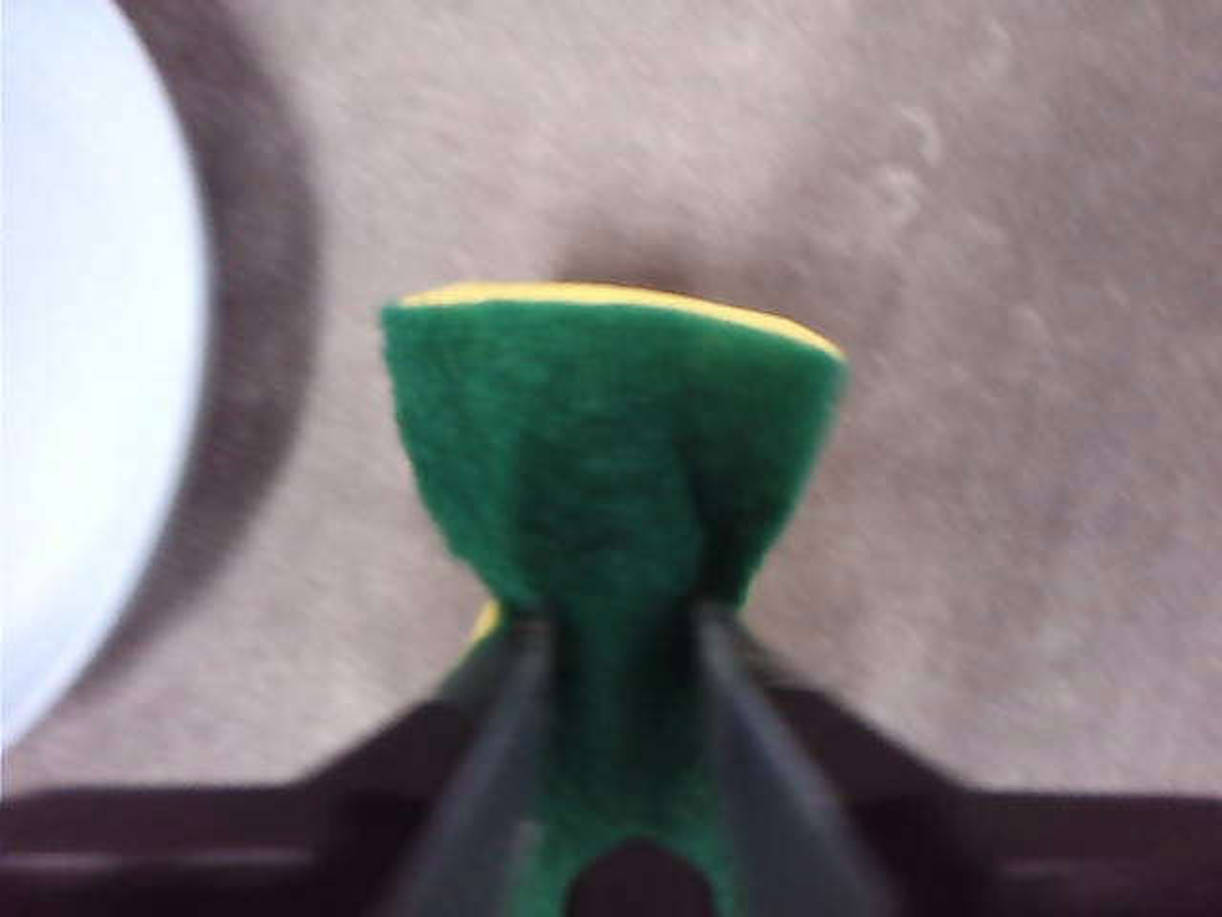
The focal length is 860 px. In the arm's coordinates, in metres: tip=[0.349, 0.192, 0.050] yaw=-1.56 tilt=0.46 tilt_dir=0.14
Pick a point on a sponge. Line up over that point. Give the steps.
Sponge: pixel (613, 444)
Spot straight below the gripper: (625, 621)
Gap right in the image ≈ -0.003 m
Gap up in the image ≈ 0.027 m
Image right, in the arm's axes = (cos(yaw), sin(yaw)) = (cos(-1.56), sin(-1.56)) = (0.011, -1.000)
Image up, in the arm's axes = (-sin(yaw), cos(yaw)) = (1.000, 0.011)
Move = gap right * image right + gap up * image up = -0.003 * (0.011, -1.000) + 0.027 * (1.000, 0.011) = (0.027, 0.003) m
Target = tip + move = (0.349, 0.192) + (0.027, 0.003) = (0.376, 0.195) m
Distance to move = sqrt(0.027^2 + 0.003^2) = 0.027 m
Lined up before the move (within 0.02 m)? 0.027 >= 0.02, so no
